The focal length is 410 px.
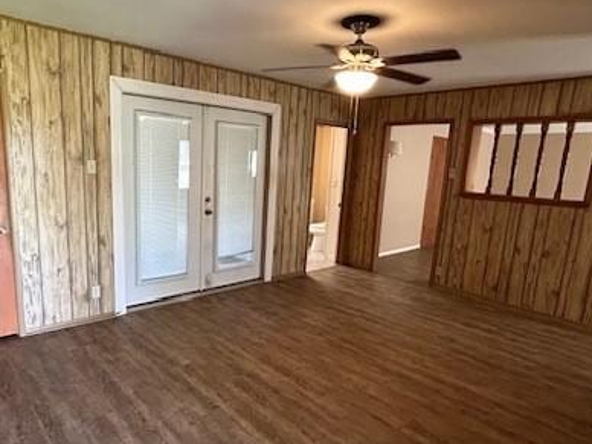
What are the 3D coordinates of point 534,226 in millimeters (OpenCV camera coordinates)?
(2452, 62, 4642)

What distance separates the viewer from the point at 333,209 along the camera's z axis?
6338 mm

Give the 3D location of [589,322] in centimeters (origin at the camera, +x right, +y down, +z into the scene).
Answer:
(281, 100, 435)

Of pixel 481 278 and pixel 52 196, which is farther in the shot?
pixel 481 278

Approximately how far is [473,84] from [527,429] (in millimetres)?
3608

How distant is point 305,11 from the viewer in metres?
2.66

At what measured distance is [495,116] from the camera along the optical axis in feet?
16.0

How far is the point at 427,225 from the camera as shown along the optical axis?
8.07 m

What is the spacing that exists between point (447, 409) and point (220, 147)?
3.13m

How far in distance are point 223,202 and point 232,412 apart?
8.39ft

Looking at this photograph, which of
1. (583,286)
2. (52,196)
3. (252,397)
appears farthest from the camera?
(583,286)

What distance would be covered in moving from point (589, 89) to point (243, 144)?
3391 mm

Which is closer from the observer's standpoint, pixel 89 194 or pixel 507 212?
pixel 89 194

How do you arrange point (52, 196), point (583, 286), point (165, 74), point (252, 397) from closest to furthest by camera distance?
point (252, 397), point (52, 196), point (165, 74), point (583, 286)

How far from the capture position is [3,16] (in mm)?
2670

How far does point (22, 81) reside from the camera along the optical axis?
2.80m

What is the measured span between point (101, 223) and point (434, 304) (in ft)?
11.8

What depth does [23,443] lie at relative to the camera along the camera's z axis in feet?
6.19

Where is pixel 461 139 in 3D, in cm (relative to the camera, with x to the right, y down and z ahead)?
(188, -95, 511)

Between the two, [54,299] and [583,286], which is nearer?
[54,299]

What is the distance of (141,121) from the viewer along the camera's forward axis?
11.8 ft

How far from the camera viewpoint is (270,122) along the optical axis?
15.8 ft

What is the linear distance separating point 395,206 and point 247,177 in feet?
10.8
